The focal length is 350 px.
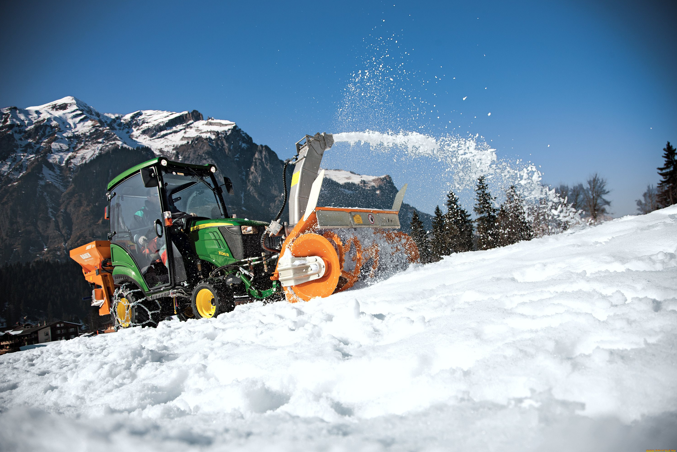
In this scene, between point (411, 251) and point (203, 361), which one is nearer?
point (203, 361)

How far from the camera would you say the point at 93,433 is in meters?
1.23

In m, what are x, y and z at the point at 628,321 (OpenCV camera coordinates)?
(1.36, 0.45, 1.63)

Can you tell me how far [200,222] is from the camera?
18.9 feet

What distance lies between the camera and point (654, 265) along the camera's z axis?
2.54 metres

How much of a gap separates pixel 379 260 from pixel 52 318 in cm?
9703

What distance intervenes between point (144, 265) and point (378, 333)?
16.4 ft

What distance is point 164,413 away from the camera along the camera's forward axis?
1.53 metres

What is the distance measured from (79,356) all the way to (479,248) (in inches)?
1619

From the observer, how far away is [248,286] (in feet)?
16.9

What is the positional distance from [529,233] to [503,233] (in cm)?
228

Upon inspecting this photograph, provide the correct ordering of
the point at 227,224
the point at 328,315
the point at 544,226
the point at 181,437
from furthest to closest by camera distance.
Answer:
the point at 544,226 > the point at 227,224 > the point at 328,315 > the point at 181,437

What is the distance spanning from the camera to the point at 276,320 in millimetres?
3198

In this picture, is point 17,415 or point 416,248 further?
point 416,248

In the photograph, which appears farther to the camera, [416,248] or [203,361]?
[416,248]

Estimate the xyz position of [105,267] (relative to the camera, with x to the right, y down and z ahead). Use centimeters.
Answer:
(-453, 80, 678)

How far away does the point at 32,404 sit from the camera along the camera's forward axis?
6.30ft

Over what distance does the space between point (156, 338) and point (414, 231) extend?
40.5m

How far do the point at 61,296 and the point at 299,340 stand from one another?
101348 millimetres

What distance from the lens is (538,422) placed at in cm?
112

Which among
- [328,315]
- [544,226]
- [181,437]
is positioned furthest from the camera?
[544,226]

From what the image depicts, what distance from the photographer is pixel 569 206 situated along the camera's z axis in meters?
37.6

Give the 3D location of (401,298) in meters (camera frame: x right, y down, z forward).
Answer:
(0.61, 0.70, 3.38)
